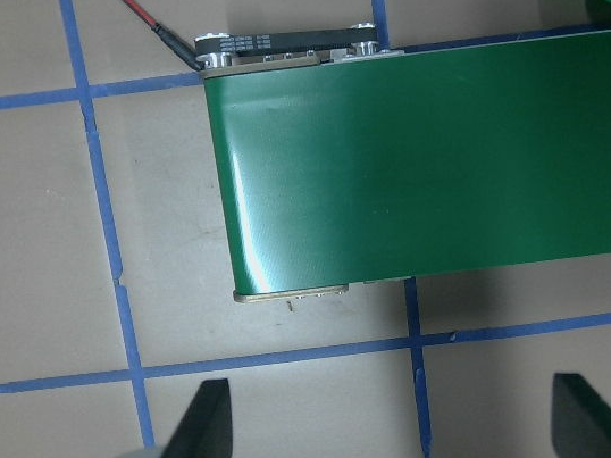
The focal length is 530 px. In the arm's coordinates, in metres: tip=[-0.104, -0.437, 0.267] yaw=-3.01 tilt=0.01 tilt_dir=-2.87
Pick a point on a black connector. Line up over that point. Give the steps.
Black connector: pixel (167, 36)
Spot straight below the gripper: (362, 250)
Error right in the image ~ -0.145 m
Error up in the image ~ 0.156 m
Image right, in the arm's axes = (cos(yaw), sin(yaw)) = (cos(-3.01), sin(-3.01)) = (-0.991, -0.131)
Image up, in the arm's axes = (-sin(yaw), cos(yaw)) = (0.131, -0.991)
Move = error right * image right + error up * image up = -0.145 * (-0.991, -0.131) + 0.156 * (0.131, -0.991) = (0.164, -0.136) m
Target = tip + move = (-0.104, -0.437) + (0.164, -0.136) = (0.060, -0.573) m
Length of the move = sqrt(0.164**2 + (-0.136)**2) = 0.213 m
Already lined up (within 0.02 m)? 0.213 >= 0.02, so no
